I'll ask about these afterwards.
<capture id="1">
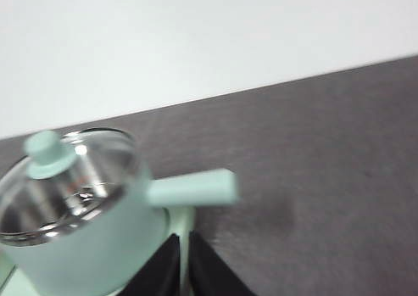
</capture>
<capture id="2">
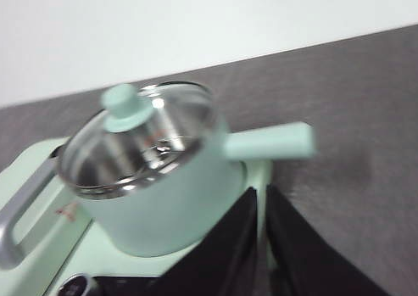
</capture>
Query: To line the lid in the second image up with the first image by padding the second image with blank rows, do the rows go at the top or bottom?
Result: Top
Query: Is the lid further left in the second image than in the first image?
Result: No
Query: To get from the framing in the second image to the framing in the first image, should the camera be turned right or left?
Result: Right
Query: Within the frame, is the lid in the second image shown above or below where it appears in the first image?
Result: Above
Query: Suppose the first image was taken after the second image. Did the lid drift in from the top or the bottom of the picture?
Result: The top
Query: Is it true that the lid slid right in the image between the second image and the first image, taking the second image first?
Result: No
